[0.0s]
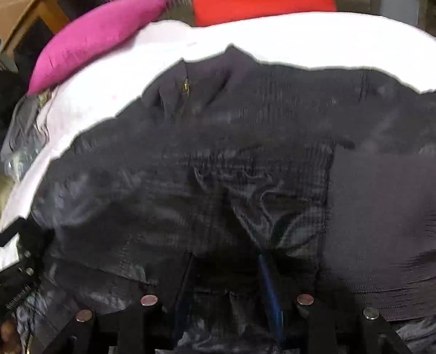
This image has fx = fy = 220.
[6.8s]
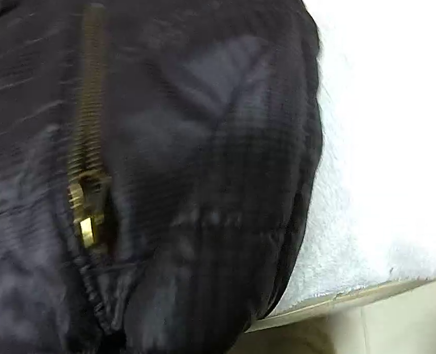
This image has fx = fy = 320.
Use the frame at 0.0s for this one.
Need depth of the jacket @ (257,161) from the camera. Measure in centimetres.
13.6
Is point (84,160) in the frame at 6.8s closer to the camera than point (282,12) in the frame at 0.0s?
yes
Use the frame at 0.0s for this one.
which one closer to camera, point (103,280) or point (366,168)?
point (366,168)
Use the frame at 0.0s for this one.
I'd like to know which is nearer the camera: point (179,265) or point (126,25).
point (179,265)
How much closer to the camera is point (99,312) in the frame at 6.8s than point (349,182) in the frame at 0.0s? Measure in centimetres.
2.2
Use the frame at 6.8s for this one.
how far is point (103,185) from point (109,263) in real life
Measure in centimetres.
2.4
